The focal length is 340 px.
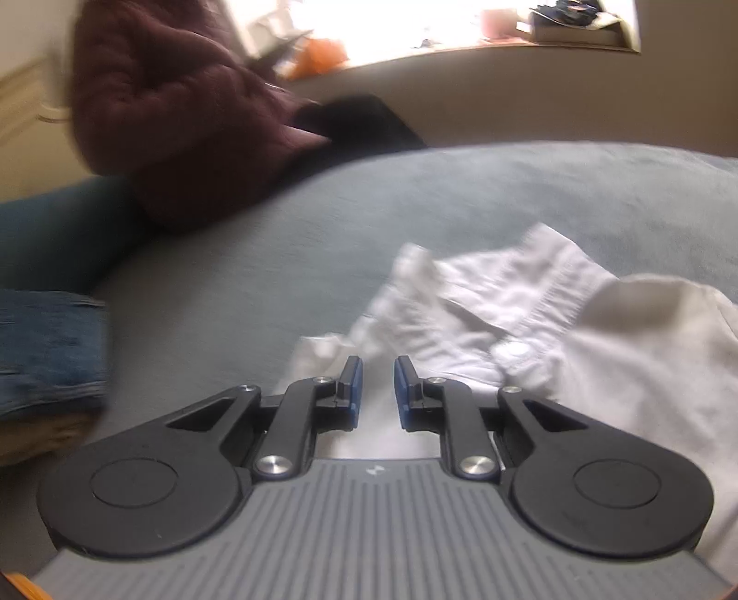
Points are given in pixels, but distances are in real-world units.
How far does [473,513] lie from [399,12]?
2141 mm

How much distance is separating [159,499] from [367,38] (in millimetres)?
2168

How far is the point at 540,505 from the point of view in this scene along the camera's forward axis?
0.047 meters

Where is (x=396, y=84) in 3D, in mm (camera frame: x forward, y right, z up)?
(1090, 76, 758)

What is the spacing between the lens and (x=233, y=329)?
13.86 inches

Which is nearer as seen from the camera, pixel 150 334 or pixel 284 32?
pixel 150 334

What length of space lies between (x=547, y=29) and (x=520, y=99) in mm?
353

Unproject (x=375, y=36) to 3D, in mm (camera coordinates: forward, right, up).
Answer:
(1583, -1, 1472)

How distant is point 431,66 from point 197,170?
2.994 ft

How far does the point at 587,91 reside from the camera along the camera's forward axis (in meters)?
0.831

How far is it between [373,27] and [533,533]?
2.180 metres

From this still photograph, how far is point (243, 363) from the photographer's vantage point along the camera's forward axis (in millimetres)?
305

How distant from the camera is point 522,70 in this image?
35.19 inches

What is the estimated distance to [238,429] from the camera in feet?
0.231

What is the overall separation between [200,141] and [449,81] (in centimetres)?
90.0

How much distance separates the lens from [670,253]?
26.5cm

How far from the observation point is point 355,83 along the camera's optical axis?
1.139 m

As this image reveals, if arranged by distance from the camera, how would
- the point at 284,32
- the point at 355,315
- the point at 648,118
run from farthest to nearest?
the point at 284,32 → the point at 648,118 → the point at 355,315

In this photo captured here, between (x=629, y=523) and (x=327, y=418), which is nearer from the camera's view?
(x=629, y=523)

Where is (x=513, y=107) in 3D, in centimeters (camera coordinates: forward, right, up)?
(97.9, 46.4, 62.7)

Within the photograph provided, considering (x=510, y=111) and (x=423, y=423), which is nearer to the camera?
(x=423, y=423)

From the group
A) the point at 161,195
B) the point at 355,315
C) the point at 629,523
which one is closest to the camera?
the point at 629,523

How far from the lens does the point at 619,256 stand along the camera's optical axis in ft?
0.934
